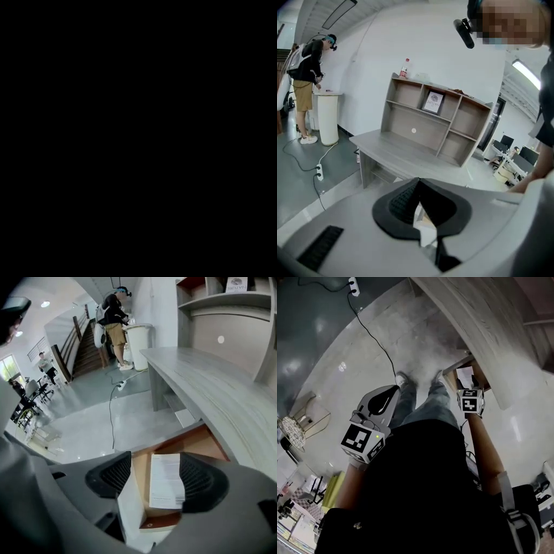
the tabletop at (222,386) depth estimate = 0.116 metres.
closer: the drawer at (198,444) or point (107,440) = The drawer at (198,444).
farthest of point (137,395) and point (106,379) = Point (106,379).
point (118,437) depth (from camera) = 0.976 metres.
estimated 3D distance, the drawer at (198,444) to the tabletop at (222,386) = 0.163 metres.
deeper object, point (194,396) vs point (150,359) = Point (150,359).
